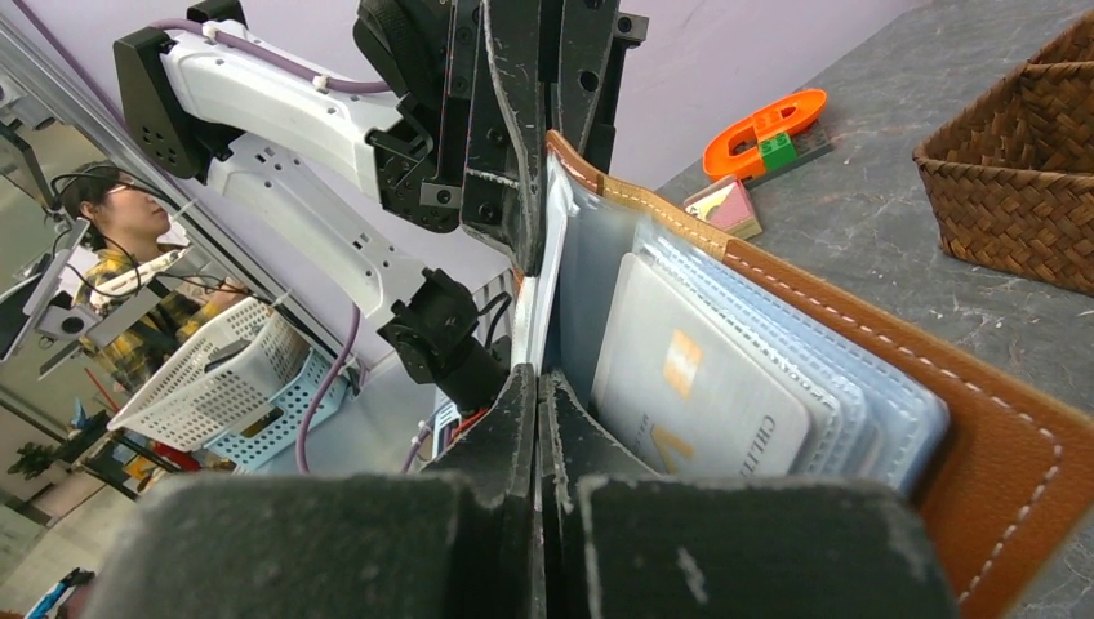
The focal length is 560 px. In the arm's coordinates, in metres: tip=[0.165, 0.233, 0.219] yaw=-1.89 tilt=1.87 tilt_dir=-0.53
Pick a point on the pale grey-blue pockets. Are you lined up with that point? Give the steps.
Pale grey-blue pockets: at (830, 382)
Where the gripper would land, going straight down: below the image
Offset right in the image ~ 0.059 m
Offset up in the image ~ -0.056 m, after correcting for the viewing angle (in raw pixels, the point is above the landing spot)
Image right, in the arm's axes = (cos(yaw), sin(yaw)) = (cos(-1.89), sin(-1.89)) = (-0.314, -0.949)
Image up, in the arm's axes = (-sin(yaw), cos(yaw)) = (0.949, -0.314)
Move = offset right * image right + offset up * image up = 0.059 * (-0.314, -0.949) + (-0.056) * (0.949, -0.314) = (-0.072, -0.038) m
Target = tip + move = (0.165, 0.233) + (-0.072, -0.038) = (0.093, 0.195) m
Length of the move = sqrt((-0.072)**2 + (-0.038)**2) = 0.081 m
Lined up (within 0.02 m)? 0.081 >= 0.02, so no
